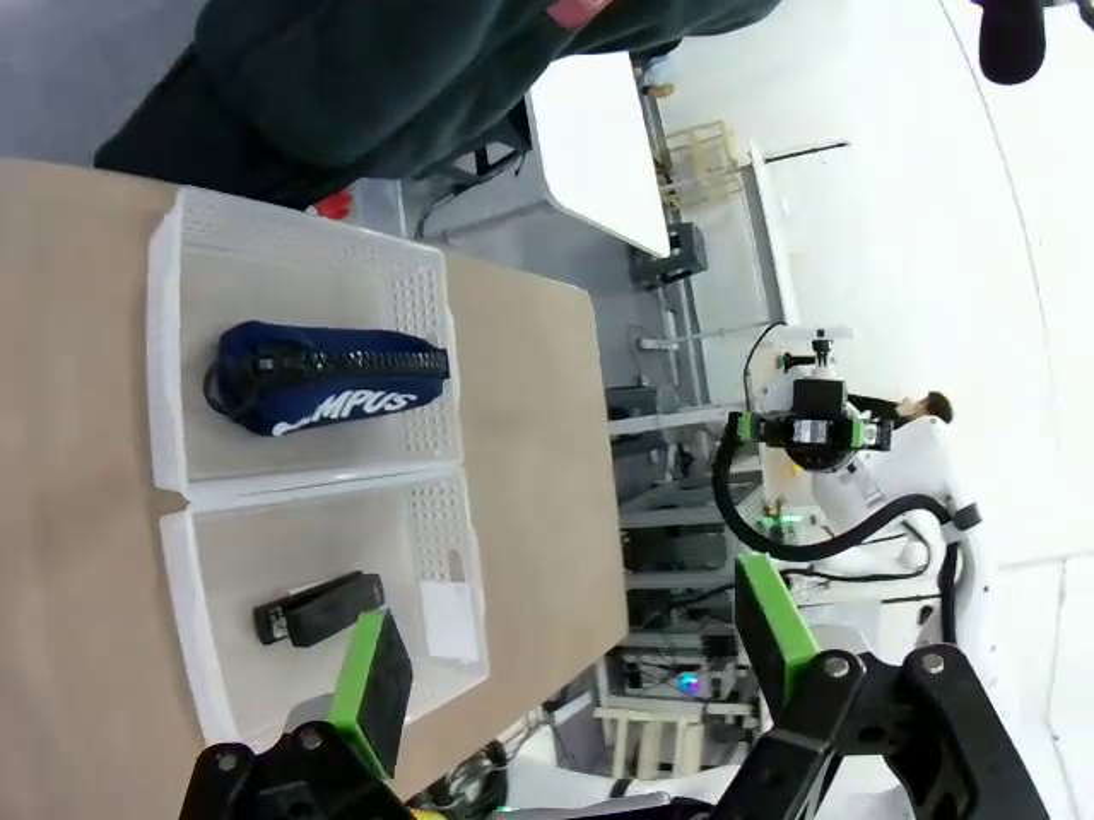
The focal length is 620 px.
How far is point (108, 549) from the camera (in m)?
0.345
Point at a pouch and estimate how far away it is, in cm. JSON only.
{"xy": [334, 378], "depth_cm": 43.0}
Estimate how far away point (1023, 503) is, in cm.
263.4
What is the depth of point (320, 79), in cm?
45.8
